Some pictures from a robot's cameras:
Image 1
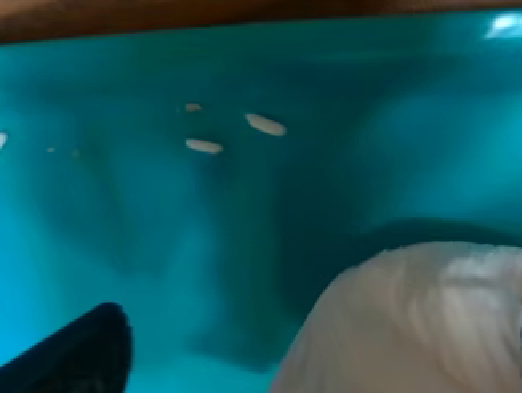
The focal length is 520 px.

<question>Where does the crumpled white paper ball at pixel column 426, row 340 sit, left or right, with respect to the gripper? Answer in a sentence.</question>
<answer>The lateral correction needed for the crumpled white paper ball at pixel column 426, row 340 is to the right.</answer>
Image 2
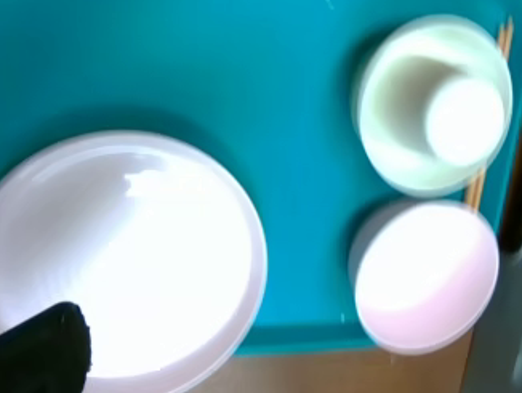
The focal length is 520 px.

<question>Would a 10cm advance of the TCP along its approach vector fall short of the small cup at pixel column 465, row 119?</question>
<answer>yep</answer>
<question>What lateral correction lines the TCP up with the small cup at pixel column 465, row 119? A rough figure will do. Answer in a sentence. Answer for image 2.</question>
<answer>The off-center distance of the small cup at pixel column 465, row 119 from the gripper centerline is 9cm right.</answer>
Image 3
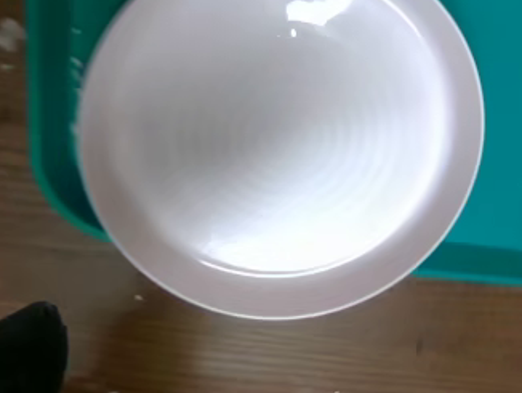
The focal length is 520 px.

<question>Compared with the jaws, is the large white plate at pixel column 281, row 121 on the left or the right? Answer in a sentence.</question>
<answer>Relative to the gripper, the large white plate at pixel column 281, row 121 is on the left.</answer>
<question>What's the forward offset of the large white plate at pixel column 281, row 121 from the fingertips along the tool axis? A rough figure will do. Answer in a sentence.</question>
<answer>The remaining forward travel before the fingers are even with the large white plate at pixel column 281, row 121 is 17cm.</answer>
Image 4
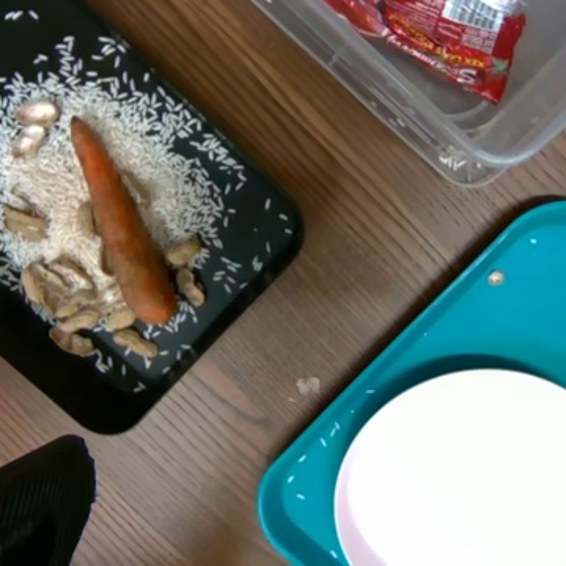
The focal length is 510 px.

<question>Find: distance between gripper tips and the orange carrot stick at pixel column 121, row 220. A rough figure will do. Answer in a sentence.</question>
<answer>The straight-line distance between the gripper tips and the orange carrot stick at pixel column 121, row 220 is 25cm.</answer>
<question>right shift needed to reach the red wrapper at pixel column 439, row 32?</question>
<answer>yep</answer>
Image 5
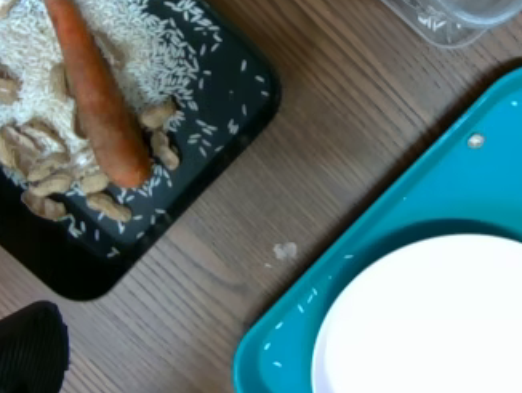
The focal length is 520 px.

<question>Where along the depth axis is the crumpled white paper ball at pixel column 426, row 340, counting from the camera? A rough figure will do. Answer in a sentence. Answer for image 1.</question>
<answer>Judging by eye, the crumpled white paper ball at pixel column 426, row 340 is 8cm from the camera.</answer>
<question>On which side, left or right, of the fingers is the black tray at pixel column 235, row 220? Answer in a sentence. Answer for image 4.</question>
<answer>With the gripper as reference, the black tray at pixel column 235, row 220 sits to the left.</answer>
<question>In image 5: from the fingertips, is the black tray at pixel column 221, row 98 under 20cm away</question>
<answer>nope</answer>
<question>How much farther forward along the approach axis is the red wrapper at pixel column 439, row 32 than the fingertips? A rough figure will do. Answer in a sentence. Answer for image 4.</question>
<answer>The approach depth from the fingertips to the red wrapper at pixel column 439, row 32 is about 23cm.</answer>
